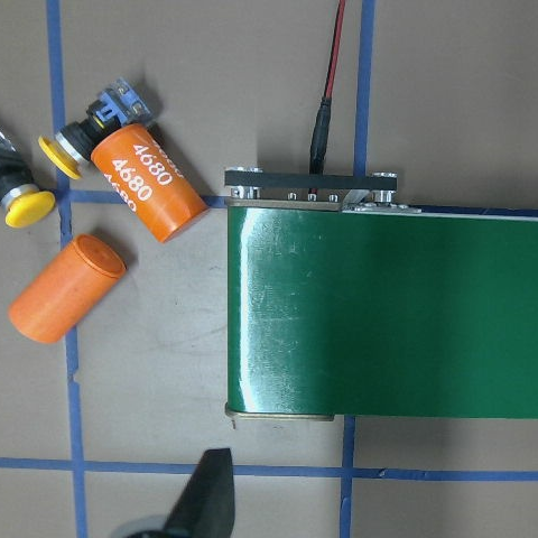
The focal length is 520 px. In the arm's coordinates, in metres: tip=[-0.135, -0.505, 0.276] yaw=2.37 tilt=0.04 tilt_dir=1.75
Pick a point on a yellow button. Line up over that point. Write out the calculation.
Yellow button: pixel (28, 207)
Spot straight below the gripper: (356, 311)
Offset right in the image ~ -0.243 m
Offset up in the image ~ 0.078 m
Image right, in the arm's axes = (cos(yaw), sin(yaw)) = (cos(2.37), sin(2.37)) = (-0.717, 0.697)
Image up, in the arm's axes = (-sin(yaw), cos(yaw)) = (-0.697, -0.717)
Move = offset right * image right + offset up * image up = -0.243 * (-0.717, 0.697) + 0.078 * (-0.697, -0.717) = (0.120, -0.225) m
Target = tip + move = (-0.135, -0.505) + (0.120, -0.225) = (-0.015, -0.730) m
Length of the move = sqrt(0.120**2 + (-0.225)**2) = 0.255 m
Lined up to begin with (within 0.02 m)? 0.255 >= 0.02, so no
